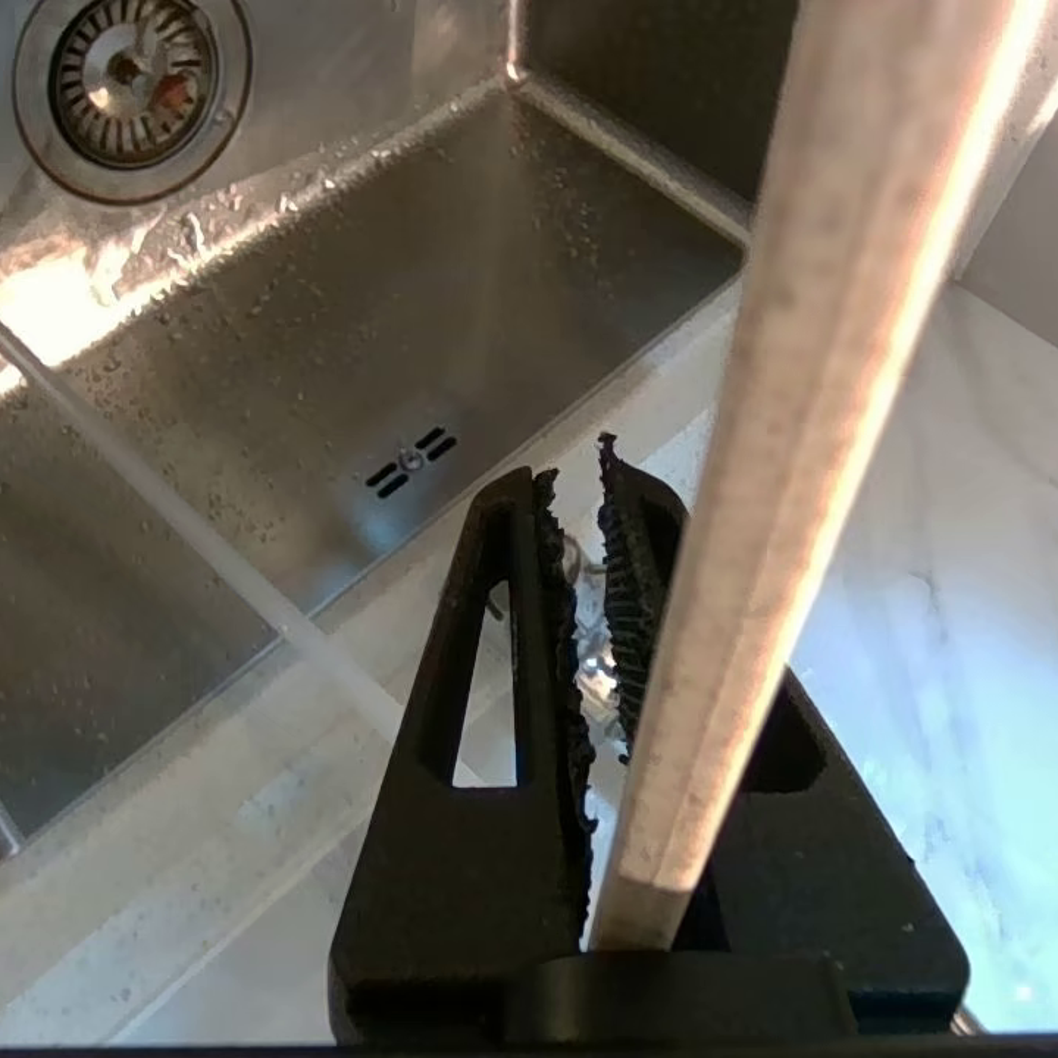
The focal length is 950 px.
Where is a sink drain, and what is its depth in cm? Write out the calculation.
Pixel: (128, 63)
Edge pixels: (15, 101), (243, 101)
Apparent size = 243 - 15 = 228 px
Actual size ≈ 11.1 cm
Depth = focal length * actual size / apparent size = 950 * 11.1 / 228 = 46.2 cm
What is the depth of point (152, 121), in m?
0.450
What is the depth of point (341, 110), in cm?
52.3
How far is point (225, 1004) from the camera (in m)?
0.444
